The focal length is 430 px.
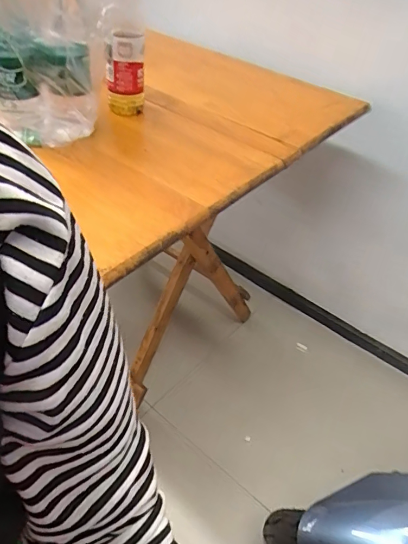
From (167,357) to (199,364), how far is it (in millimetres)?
98

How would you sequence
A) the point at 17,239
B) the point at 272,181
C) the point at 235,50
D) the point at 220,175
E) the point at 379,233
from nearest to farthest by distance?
the point at 17,239 < the point at 220,175 < the point at 235,50 < the point at 379,233 < the point at 272,181

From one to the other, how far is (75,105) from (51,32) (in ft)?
0.37

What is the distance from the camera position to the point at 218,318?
136.0 centimetres

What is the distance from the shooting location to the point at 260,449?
3.470ft

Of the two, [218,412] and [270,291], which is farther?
[270,291]

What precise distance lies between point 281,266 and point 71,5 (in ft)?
3.30

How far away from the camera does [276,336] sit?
1330 mm

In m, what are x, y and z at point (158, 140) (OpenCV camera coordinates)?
(-0.072, -0.210, 0.681)

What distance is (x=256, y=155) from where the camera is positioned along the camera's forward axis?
0.66 metres

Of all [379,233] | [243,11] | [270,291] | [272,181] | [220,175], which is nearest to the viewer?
[220,175]

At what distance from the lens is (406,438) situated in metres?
1.07

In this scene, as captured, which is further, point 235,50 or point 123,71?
point 235,50

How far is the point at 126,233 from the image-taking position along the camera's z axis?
1.618 feet

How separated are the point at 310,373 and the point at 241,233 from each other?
1.664ft

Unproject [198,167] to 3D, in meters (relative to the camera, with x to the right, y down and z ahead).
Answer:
(-0.008, -0.155, 0.632)

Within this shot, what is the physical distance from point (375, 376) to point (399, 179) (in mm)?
605

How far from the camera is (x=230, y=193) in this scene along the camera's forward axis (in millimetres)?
579

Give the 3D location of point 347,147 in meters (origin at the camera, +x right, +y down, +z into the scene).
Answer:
(0.334, -0.288, 0.991)

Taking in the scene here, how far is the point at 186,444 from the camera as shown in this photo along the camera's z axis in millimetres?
1045

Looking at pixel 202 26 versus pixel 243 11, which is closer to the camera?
pixel 243 11

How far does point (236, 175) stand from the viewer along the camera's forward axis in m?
0.62

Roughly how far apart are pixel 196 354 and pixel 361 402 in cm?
47.7
